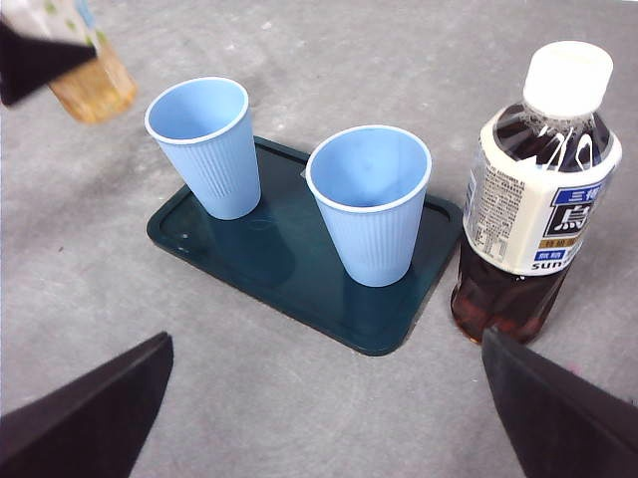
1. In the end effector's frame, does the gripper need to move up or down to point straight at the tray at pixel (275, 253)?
Down
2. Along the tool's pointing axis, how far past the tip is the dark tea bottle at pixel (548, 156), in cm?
8.8 centimeters
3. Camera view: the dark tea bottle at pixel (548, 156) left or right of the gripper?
Right
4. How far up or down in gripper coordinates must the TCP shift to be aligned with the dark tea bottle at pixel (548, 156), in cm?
Up: 3.5 centimeters
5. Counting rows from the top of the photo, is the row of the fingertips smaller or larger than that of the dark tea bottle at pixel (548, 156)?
Larger
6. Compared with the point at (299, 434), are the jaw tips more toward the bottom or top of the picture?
Top
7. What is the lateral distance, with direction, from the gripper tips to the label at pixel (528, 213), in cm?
Right: 9.3 centimeters
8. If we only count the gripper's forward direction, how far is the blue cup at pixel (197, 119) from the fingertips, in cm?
30.3 centimeters
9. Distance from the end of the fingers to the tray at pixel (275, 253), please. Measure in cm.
27.2 centimeters
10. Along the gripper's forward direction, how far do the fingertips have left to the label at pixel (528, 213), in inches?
3.7 inches
